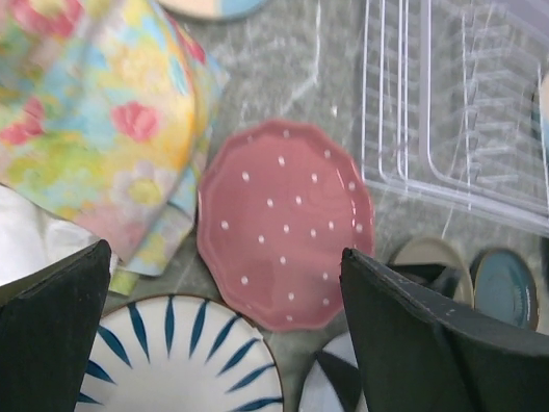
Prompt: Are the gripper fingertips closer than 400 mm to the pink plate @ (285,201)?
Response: yes

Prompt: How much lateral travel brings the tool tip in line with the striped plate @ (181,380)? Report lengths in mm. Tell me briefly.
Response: Best guess: 42 mm left.

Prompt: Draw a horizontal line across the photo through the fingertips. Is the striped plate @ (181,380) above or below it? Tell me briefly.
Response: The striped plate @ (181,380) appears below the fingertips in the photo.

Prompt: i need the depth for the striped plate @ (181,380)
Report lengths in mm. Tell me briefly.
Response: Somewhere near 324 mm.

